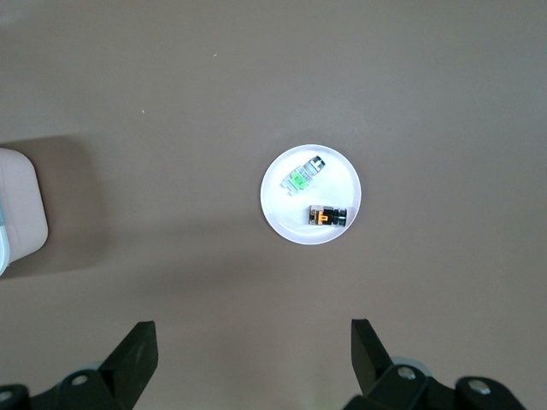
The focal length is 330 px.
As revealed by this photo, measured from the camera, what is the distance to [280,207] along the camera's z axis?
2.043 feet

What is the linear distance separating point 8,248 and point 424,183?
70.4 centimetres

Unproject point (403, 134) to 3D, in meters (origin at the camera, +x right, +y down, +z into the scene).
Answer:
(0.236, -0.132, 0.606)

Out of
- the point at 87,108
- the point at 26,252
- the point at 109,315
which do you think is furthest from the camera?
the point at 109,315

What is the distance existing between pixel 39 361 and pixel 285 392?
1.650 feet

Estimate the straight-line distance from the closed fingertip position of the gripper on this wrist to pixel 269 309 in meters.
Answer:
0.506

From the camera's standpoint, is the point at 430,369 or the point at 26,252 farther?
the point at 430,369

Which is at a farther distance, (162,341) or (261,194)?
(162,341)

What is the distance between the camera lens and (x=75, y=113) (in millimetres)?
609

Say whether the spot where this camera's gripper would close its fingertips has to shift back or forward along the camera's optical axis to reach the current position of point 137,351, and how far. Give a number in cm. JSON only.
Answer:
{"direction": "back", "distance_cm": 3.5}

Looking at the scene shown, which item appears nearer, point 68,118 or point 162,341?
point 68,118

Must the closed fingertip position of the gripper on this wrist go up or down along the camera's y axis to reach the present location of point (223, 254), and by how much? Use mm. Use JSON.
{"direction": "down", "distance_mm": 34}

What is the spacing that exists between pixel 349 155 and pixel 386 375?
1.764ft

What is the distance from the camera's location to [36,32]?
23.34 inches

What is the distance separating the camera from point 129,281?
2.118 feet

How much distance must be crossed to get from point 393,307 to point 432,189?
0.241m

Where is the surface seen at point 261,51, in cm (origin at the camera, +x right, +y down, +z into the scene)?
(-2.4, -27.8, 59.2)

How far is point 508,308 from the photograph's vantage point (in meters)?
0.642

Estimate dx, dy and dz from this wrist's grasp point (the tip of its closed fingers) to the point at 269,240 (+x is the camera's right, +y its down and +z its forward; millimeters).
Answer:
(0, 5, 469)

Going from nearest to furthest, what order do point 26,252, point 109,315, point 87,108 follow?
1. point 26,252
2. point 87,108
3. point 109,315

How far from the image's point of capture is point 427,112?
60.1cm

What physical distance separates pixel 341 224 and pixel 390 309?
0.207 m

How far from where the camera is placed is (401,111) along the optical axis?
60.1 cm

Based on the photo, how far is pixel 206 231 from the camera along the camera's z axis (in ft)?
2.075

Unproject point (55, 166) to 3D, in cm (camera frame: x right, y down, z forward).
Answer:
(-41.6, -7.5, 62.1)

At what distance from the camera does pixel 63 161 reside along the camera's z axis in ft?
2.033

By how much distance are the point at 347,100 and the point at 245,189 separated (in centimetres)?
24.7
